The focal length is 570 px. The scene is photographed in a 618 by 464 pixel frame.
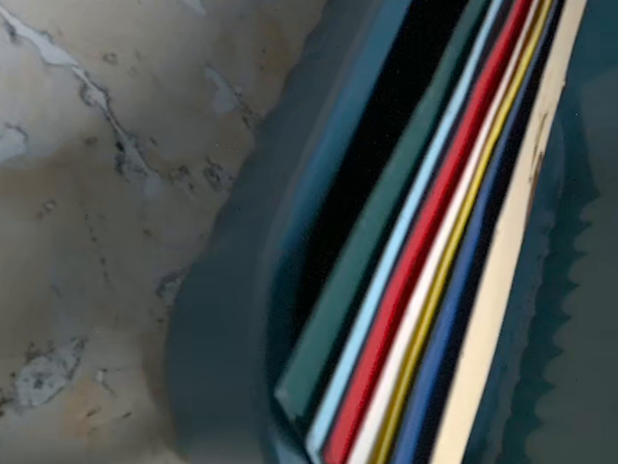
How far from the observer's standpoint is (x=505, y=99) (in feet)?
0.423

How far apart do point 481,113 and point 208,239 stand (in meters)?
0.077

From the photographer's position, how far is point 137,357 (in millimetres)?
144

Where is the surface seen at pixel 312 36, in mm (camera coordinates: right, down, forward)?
(3, -57, 194)

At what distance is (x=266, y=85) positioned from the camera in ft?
0.603

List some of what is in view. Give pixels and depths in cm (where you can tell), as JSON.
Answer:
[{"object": "storage box", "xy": [609, 274]}, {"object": "sealed envelopes", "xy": [453, 274], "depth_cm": 11.0}]

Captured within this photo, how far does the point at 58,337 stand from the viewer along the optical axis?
134 mm

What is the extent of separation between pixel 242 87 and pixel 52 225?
0.219ft

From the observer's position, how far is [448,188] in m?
0.113

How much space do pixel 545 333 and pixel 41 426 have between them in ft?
0.601

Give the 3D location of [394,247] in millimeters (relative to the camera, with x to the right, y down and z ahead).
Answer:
(16, 3, 103)

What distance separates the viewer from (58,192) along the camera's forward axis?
0.141 m

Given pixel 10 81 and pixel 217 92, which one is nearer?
pixel 10 81

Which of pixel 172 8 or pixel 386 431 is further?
pixel 172 8

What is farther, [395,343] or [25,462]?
[25,462]

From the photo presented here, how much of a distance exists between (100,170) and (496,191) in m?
0.094

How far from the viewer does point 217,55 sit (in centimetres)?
17.5

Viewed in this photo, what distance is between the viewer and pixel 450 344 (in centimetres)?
10.6
